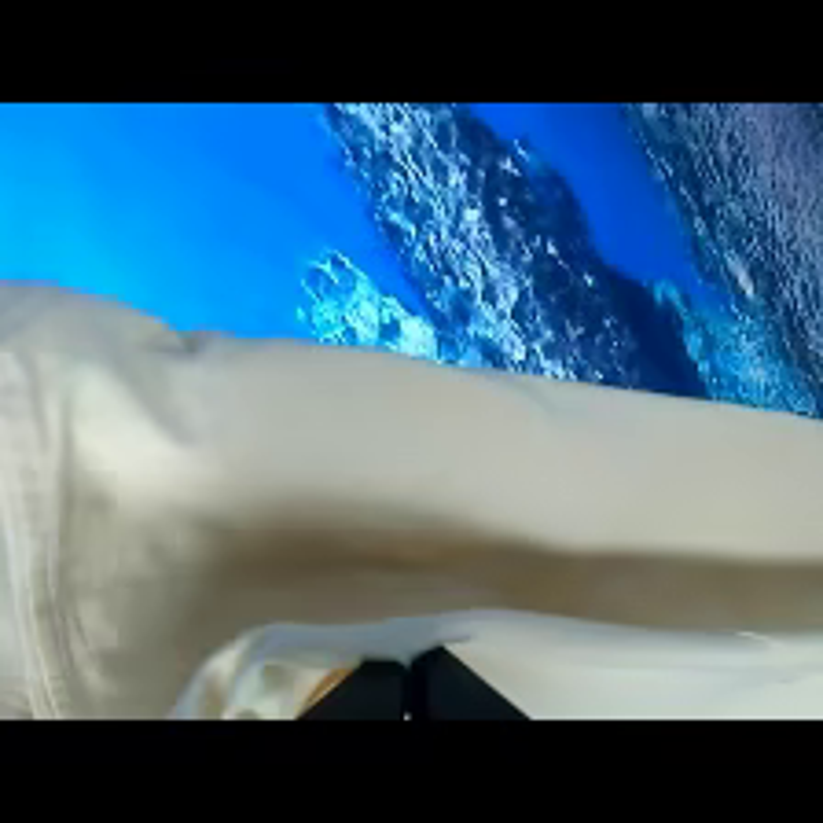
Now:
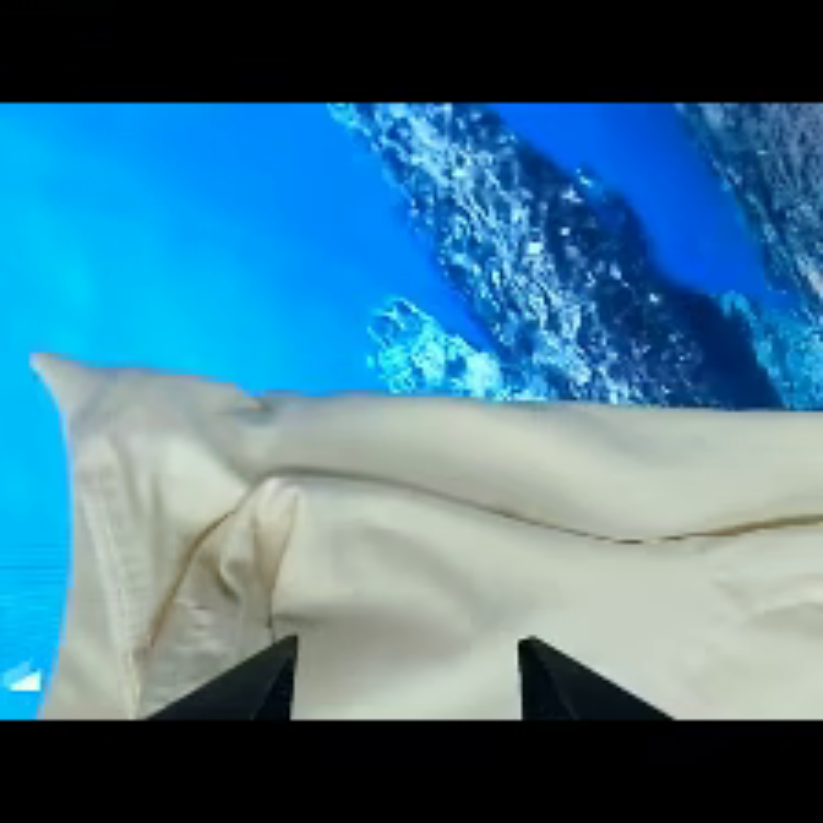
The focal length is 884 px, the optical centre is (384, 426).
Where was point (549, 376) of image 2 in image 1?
[483, 349]
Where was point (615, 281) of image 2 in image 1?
[552, 258]
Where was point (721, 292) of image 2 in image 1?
[653, 280]
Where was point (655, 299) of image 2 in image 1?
[590, 281]
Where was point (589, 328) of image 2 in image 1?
[526, 304]
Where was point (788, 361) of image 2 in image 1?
[717, 358]
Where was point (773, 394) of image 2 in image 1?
[702, 389]
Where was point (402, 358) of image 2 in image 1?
[335, 314]
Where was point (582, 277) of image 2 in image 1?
[519, 250]
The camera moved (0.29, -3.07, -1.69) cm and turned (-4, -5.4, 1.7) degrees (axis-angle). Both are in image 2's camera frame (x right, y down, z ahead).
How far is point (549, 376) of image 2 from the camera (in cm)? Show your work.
In image 1: (483, 349)
Lens distortion: small
With the camera's turn undone = (483, 349) rotated by (4, 5.4, -1.7) degrees = (566, 280)
Shift in y = 280 - 376 = -96 px
Pixels from centre = 280 - 426 = -146 px
Depth = (focal length * move down - pixels from centre * move ahead) / shift = (884 * (-3.07) - (-146) * (-1.69)) / (-96) = (-2713.88 - 246.74) / (-96) = -2960.62 / (-96) = 30.8 cm
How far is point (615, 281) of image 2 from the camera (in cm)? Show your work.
In image 1: (552, 258)
Lens distortion: small
With the camera's turn undone = (552, 258) rotated by (4, 5.4, -1.7) degrees = (637, 182)
Shift in y = 182 - 281 = -99 px
Pixels from centre = 182 - 426 = -244 px
Depth = (focal length * move down - pixels from centre * move ahead) / shift = (884 * (-3.07) - (-244) * (-1.69)) / (-99) = (-2713.88 - 412.36) / (-99) = -3126.24 / (-99) = 31.6 cm
